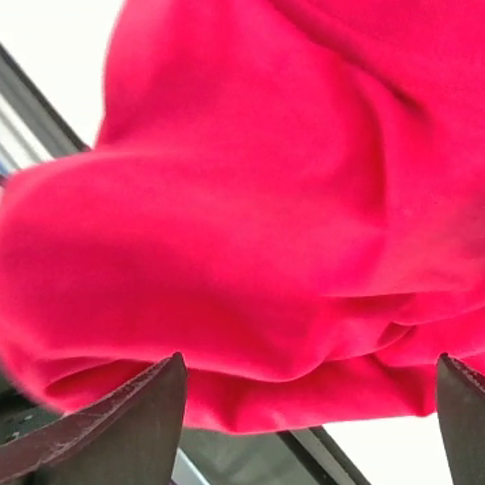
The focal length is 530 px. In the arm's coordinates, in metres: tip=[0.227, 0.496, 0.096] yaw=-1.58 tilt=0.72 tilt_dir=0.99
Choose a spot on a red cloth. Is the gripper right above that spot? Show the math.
Red cloth: at (355, 174)
Where the gripper would land: (370, 317)
Gap right in the picture ≈ 0.006 m (as if seen from straight overhead; perspective puts the point's pixel left of the landing spot)
Gap up in the picture ≈ 0.053 m
Picture right, in the arm's axes = (cos(yaw), sin(yaw)) = (cos(-1.58), sin(-1.58)) = (-0.009, -1.000)
Picture up, in the arm's axes = (-sin(yaw), cos(yaw)) = (1.000, -0.009)
Move = gap right × picture right + gap up × picture up = 0.006 × (-0.009, -1.000) + 0.053 × (1.000, -0.009) = (0.053, -0.006) m
Target = tip + move = (0.227, 0.496) + (0.053, -0.006) = (0.280, 0.490) m
Length of the move = √(0.053² + (-0.006)²) = 0.053 m
Lined up (within 0.02 m)? 0.053 ≥ 0.02, so no
